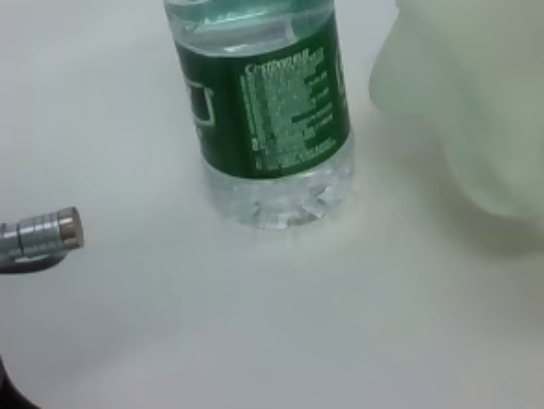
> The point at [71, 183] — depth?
Depth: 0.477 m.
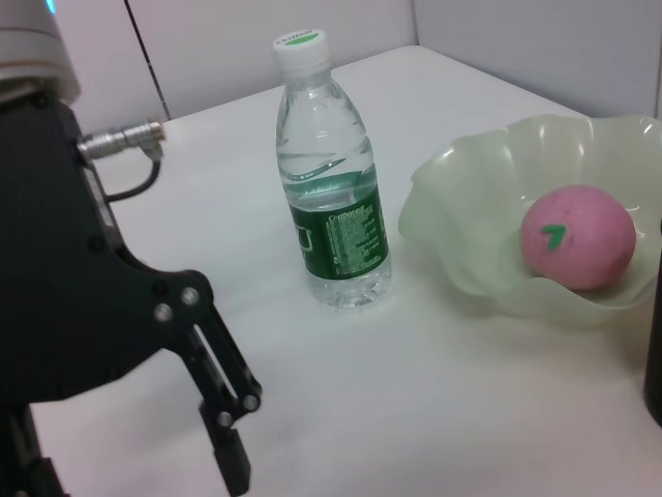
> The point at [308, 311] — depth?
Depth: 0.433 m.
